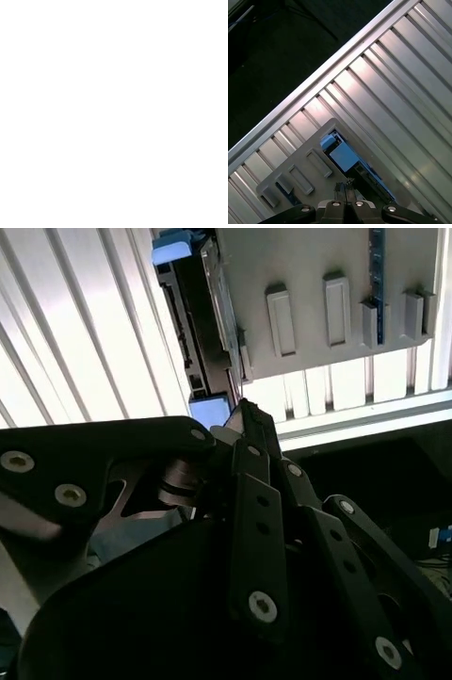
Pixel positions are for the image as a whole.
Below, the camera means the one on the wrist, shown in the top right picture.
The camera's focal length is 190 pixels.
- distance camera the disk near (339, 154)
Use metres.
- about 0.198 m
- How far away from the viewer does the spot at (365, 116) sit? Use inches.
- about 14.2 in
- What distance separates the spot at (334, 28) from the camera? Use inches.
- about 47.7 in
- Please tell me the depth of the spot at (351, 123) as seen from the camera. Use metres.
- about 0.359 m
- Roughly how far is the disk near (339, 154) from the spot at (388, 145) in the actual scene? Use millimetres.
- about 187 mm
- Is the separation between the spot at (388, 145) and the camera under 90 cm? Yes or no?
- yes
